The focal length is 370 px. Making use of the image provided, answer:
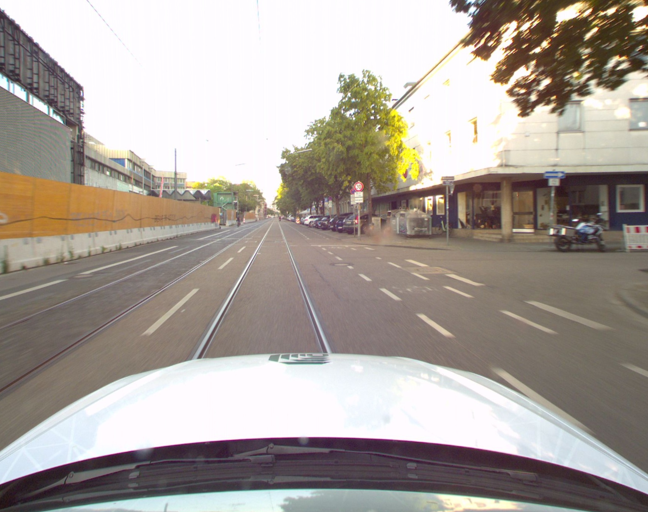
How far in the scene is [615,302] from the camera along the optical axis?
670 cm

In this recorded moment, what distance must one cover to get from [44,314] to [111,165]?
6626 centimetres

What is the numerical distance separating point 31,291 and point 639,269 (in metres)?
15.2

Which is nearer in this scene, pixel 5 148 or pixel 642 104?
pixel 642 104

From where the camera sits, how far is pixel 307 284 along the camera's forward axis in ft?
26.9

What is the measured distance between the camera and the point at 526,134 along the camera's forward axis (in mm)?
17909

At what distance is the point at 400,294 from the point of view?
7.21 meters

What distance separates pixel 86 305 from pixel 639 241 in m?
19.0

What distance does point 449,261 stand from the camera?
12.2 m

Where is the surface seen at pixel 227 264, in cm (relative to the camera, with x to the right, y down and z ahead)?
(-315, 25, 1163)

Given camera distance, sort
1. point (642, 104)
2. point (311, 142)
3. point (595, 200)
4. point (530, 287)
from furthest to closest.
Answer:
point (311, 142) → point (595, 200) → point (642, 104) → point (530, 287)

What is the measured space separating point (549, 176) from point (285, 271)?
12937 millimetres

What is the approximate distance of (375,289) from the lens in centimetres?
778

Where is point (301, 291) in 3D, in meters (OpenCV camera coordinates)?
(-0.50, 0.70, 7.54)

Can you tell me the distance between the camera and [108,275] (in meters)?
9.60

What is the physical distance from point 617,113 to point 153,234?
86.3ft

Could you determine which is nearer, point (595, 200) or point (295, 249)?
point (295, 249)

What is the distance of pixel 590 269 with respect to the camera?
34.8 ft

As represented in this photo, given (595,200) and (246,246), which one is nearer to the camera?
(246,246)

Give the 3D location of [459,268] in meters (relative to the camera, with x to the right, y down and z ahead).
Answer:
(3.71, 0.29, 10.70)

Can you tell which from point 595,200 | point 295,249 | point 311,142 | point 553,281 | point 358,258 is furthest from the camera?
point 311,142

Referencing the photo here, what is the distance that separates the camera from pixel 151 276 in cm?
920

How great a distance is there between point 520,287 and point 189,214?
3073 cm
